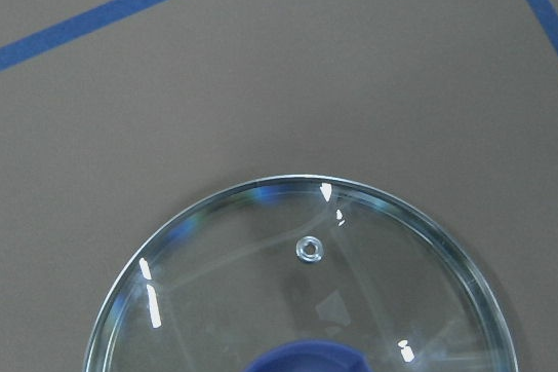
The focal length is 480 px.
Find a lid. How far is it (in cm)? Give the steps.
Position in the image: (292, 288)
Endpoints: (112, 288), (488, 288)
Apparent size = 488 - 112 = 376 px
Physical size ≈ 16.8 cm
Depth = focal length · physical size / apparent size = 480 · 16.8 / 376 = 21.4 cm
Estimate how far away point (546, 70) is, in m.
0.23
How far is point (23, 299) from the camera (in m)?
0.21
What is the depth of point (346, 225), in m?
0.22
